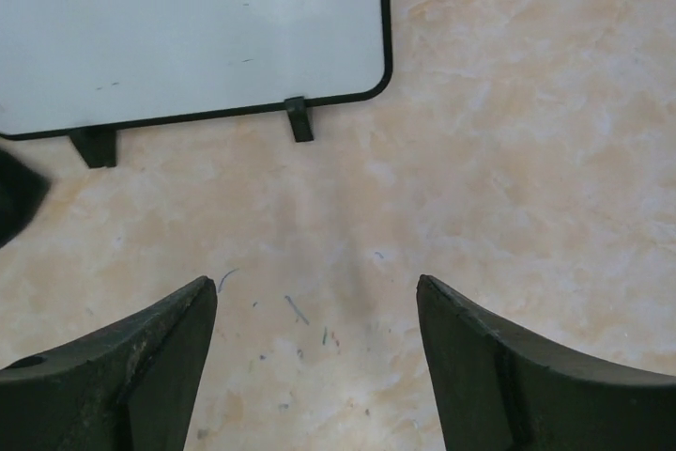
1. gripper has to go left to reach the whiteboard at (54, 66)? (Y/N)
Y.
2. If the end effector travels 12 inches straight along where it's pointed, does it stop short of the whiteboard? (Y/N)
N.
